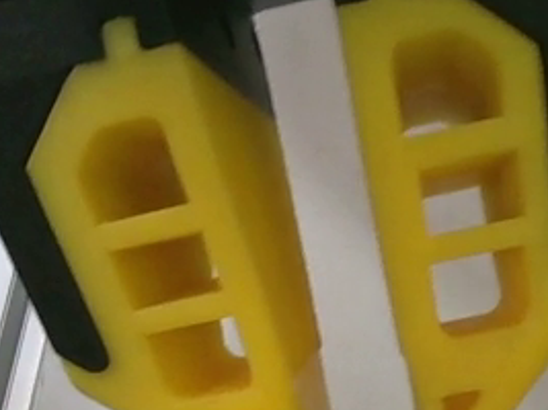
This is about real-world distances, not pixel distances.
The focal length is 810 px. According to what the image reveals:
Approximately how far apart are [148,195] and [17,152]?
0.017m

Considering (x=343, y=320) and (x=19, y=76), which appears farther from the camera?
(x=343, y=320)

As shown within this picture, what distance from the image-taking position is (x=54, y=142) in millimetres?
88

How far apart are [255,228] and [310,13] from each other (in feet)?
0.836

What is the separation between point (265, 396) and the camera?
0.094m

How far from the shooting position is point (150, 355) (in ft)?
0.308

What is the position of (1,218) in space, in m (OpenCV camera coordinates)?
(-0.030, 0.002, 0.091)

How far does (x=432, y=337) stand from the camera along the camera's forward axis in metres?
0.090

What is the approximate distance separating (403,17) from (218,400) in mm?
48

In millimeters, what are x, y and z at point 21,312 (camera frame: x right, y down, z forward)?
(-92, 40, 305)

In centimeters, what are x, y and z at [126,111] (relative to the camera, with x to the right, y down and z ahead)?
(-1.5, -0.9, 8.7)

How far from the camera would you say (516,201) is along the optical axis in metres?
0.088

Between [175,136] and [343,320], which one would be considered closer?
[175,136]

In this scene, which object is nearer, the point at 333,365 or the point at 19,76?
the point at 19,76

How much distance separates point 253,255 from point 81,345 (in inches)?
0.90

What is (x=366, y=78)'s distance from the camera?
0.083m

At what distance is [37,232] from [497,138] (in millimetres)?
51

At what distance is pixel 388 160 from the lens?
3.34 inches

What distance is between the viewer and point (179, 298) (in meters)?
0.096

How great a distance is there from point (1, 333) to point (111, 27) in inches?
9.51

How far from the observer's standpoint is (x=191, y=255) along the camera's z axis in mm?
102
